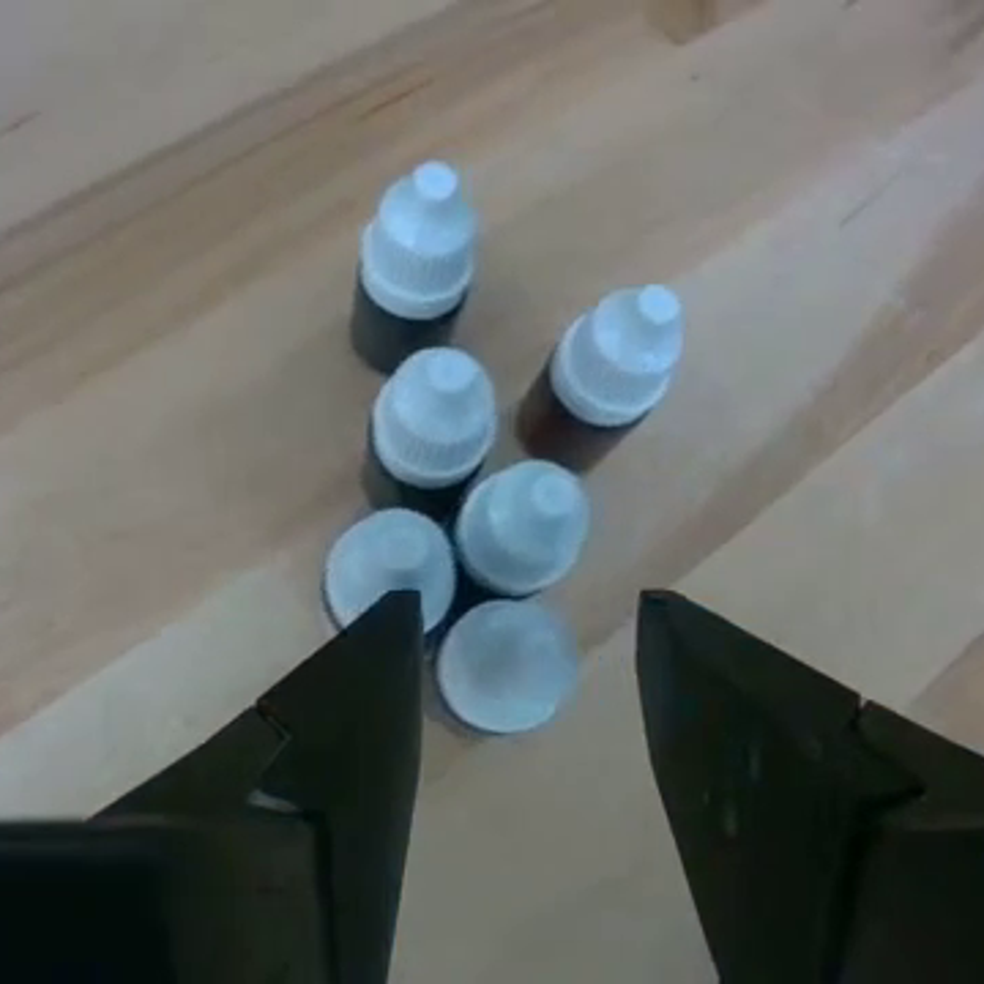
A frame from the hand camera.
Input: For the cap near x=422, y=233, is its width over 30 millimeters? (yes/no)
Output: no
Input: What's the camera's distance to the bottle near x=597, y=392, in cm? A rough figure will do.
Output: That's 13 centimeters.
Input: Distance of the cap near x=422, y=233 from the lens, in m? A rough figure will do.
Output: Close to 0.13 meters.
